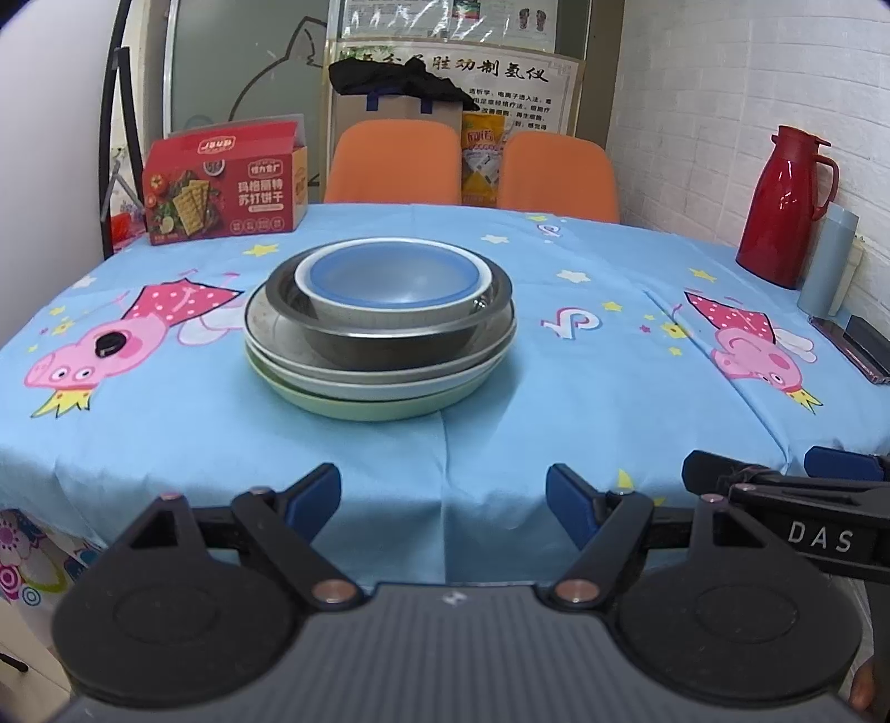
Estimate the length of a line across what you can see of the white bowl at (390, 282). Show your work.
Physical size ≈ 11.1 cm
Edge pixels: (298, 287), (491, 277)
Apparent size = √((491 − 298)² + (287 − 277)²) = 193 px
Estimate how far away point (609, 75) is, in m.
1.241
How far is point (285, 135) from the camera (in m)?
0.447
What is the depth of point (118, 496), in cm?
16.0
